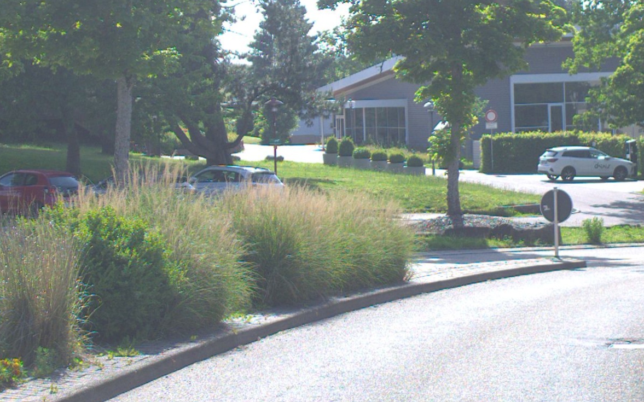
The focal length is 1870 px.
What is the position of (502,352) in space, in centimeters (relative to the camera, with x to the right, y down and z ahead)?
(155, 129, 1611)

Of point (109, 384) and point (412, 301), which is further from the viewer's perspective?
point (412, 301)

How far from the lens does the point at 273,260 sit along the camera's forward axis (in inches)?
747

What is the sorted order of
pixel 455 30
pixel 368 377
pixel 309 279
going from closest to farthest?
pixel 368 377, pixel 309 279, pixel 455 30

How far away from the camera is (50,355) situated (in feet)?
42.4

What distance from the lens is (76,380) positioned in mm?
12506

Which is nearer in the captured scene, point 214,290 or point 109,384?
point 109,384

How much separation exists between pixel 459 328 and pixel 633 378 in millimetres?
4832

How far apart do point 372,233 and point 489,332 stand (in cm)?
380

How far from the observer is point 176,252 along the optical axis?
591 inches

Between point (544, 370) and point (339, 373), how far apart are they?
162 centimetres

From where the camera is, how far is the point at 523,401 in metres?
12.4

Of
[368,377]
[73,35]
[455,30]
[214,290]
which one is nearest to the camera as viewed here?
[368,377]

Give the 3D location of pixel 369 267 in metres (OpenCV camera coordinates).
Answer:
(0.55, 0.76, 21.56)

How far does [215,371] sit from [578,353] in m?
3.49

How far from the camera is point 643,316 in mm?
20518

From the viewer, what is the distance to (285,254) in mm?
19053

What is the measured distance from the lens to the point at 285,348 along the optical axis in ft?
53.4

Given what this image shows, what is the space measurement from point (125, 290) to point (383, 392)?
2.63 meters

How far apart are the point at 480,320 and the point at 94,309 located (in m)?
6.71

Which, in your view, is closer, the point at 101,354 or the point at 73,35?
the point at 101,354

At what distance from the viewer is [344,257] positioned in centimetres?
2020

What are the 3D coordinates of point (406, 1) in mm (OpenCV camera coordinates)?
(1997, -4671, 44141)
